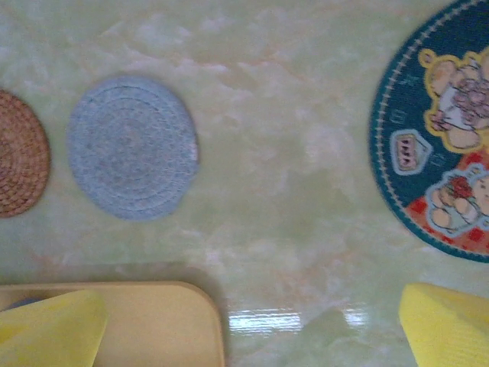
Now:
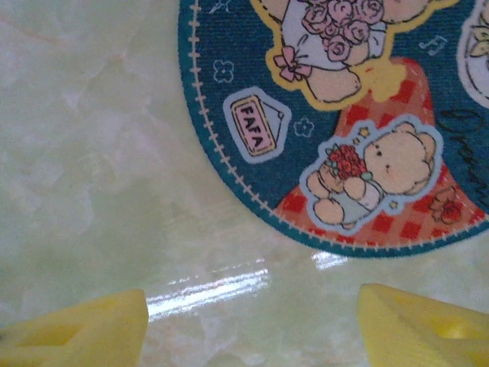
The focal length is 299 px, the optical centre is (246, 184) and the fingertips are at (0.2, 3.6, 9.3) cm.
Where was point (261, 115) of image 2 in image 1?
[412, 146]
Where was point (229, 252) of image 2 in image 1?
[364, 232]
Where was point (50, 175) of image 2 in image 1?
[268, 154]
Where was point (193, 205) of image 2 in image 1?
[351, 193]
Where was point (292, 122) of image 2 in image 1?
[431, 155]
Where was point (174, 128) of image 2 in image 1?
[356, 142]
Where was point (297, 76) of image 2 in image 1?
[441, 128]
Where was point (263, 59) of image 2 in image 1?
[423, 114]
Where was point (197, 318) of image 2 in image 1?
[325, 275]
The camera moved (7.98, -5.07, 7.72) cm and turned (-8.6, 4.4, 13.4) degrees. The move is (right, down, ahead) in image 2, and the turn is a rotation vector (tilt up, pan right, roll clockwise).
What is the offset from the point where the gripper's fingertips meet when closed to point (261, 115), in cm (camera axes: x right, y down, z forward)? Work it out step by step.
In image 1: (412, 146)
Lens distortion: small
Corrected for the turn = (412, 146) rotated by (8.6, -4.4, -13.4) degrees = (371, 66)
Shift in x = 371 - 261 = 110 px
Pixels from centre = 371 - 246 = 125 px
Depth = (focal length × move right - pixels from centre × move ahead) / shift = (299 × 7.98 - 125 × 7.72) / 110 = (2386.02 - 965) / 110 = 1421.02 / 110 = 12.9 cm
Right of the camera = (x - centre x) × depth / focal length = (261 - 246) × 12.9 / 299 = 0.6 cm
Down from the camera = (y - centre y) × depth / focal length = (115 - 184) × 12.9 / 299 = -3.0 cm
From the fingertips = (right, down, depth) - fingertips = (0.6, -3.0, 12.9) - (0.2, 3.6, 9.3) = (0.4, -6.6, 3.6) cm
If I closed now, would that point be between the fingertips? no
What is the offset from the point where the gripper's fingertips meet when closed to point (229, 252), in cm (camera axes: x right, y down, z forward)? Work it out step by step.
In image 1: (364, 232)
Lens distortion: small
Corrected for the turn = (364, 232) rotated by (8.6, -4.4, -13.4) degrees = (340, 161)
Shift in x = 340 - 229 = 111 px
Pixels from centre = 340 - 246 = 94 px
Depth = (focal length × move right - pixels from centre × move ahead) / shift = (299 × 7.98 - 94 × 7.72) / 111 = (2386.02 - 725.68) / 111 = 1660.34 / 111 = 15.0 cm
Right of the camera = (x - centre x) × depth / focal length = (229 - 246) × 15.0 / 299 = -0.9 cm
Down from the camera = (y - centre y) × depth / focal length = (252 - 184) × 15.0 / 299 = 3.4 cm
From the fingertips = (right, down, depth) - fingertips = (-0.9, 3.4, 15.0) - (0.2, 3.6, 9.3) = (-1.1, -0.2, 5.7) cm
If I closed now, would that point be between the fingertips? no
